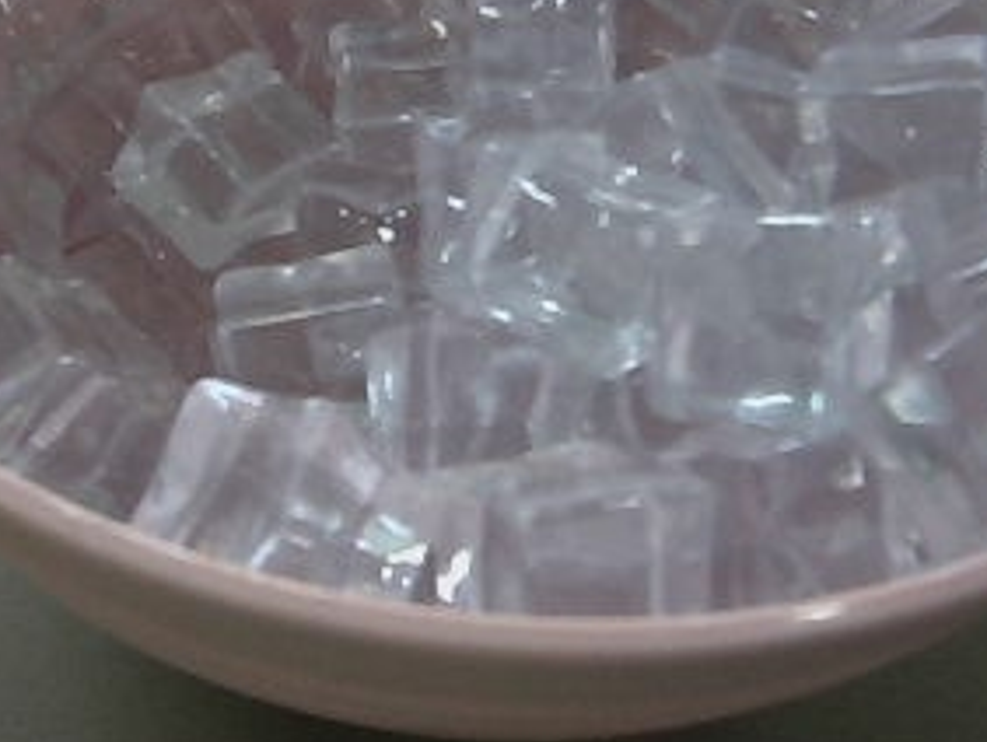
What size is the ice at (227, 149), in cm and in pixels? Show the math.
Real size ≈ 2.8 cm
Endpoints: (154, 223), (288, 89)
Size in the image = sqrt((288 - 154)^2 + (223 - 89)^2) = 190 px
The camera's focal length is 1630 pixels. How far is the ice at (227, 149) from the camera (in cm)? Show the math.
Distance from the camera = focal length * real size / size in the image = 1630 * 2.8 / 190 = 24.0 cm
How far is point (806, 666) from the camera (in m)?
0.15
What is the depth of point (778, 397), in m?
0.17
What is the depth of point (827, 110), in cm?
20.1
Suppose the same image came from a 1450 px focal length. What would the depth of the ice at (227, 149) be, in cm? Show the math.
Distance from the camera = focal length * real size / size in the image = 1450 * 2.8 / 190 = 21.4 cm
